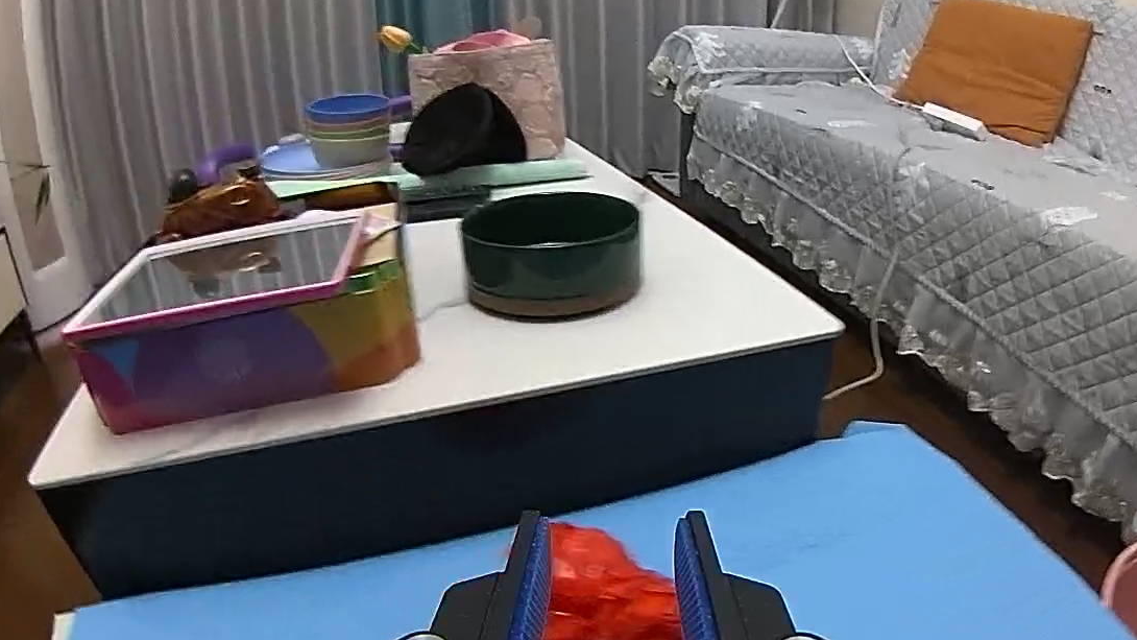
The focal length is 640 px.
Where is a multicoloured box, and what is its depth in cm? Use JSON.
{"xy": [250, 337], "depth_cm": 34.3}
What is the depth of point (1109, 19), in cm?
102.3
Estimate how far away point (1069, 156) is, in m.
1.135
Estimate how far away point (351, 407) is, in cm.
37.2
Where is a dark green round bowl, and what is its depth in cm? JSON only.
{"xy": [553, 254], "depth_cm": 43.9}
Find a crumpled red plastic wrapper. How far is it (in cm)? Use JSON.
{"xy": [615, 614], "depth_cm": 30.2}
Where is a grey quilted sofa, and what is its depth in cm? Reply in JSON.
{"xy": [1085, 275], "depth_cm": 69.2}
